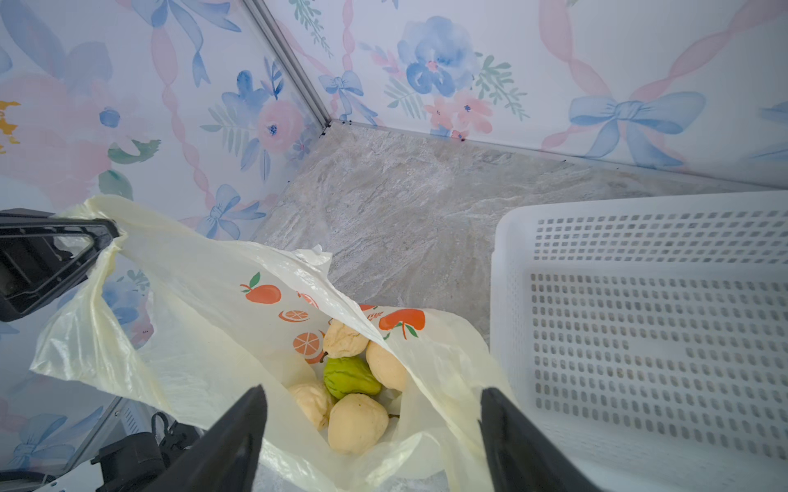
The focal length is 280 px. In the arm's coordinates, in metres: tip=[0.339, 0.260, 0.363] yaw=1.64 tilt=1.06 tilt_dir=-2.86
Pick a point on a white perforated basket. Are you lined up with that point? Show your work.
White perforated basket: at (640, 340)
Spot straight below the gripper: (469, 422)
Error right in the picture ≈ 0.217 m
Error up in the picture ≈ 0.081 m
Picture right, in the arm's axes = (cos(yaw), sin(yaw)) = (cos(1.64), sin(1.64)) = (-0.069, 0.998)
Picture up, in the arm's axes = (-sin(yaw), cos(yaw)) = (-0.998, -0.069)
Move = error right * picture right + error up * picture up = 0.217 * (-0.069, 0.998) + 0.081 * (-0.998, -0.069) = (-0.096, 0.211) m
Target = tip + move = (0.339, 0.260) + (-0.096, 0.211) = (0.243, 0.471) m
Distance to move = sqrt((-0.096)^2 + 0.211^2) = 0.232 m
Lined up (within 0.02 m)? 0.232 >= 0.02, so no
